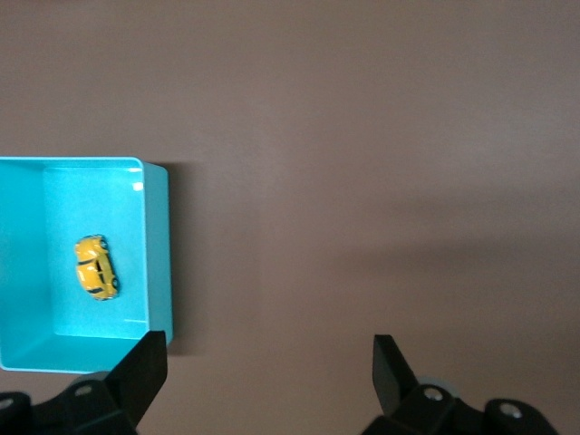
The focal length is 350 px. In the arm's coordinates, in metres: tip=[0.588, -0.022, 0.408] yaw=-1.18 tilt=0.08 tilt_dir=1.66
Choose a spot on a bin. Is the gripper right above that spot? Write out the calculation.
Bin: pixel (157, 245)
Spot straight below the gripper: (306, 243)
Gap right in the image ≈ -0.225 m
Gap up in the image ≈ 0.007 m
Image right, in the arm's axes = (cos(yaw), sin(yaw)) = (cos(-1.18), sin(-1.18)) = (0.381, -0.925)
Image up, in the arm's axes = (-sin(yaw), cos(yaw)) = (0.925, 0.381)
Move = gap right × image right + gap up × image up = -0.225 × (0.381, -0.925) + 0.007 × (0.925, 0.381) = (-0.079, 0.211) m
Goal = tip + move = (0.588, -0.022) + (-0.079, 0.211) = (0.509, 0.189) m
Length of the move = √((-0.079)² + 0.211²) = 0.225 m
Lined up (within 0.02 m)? 0.225 ≥ 0.02, so no
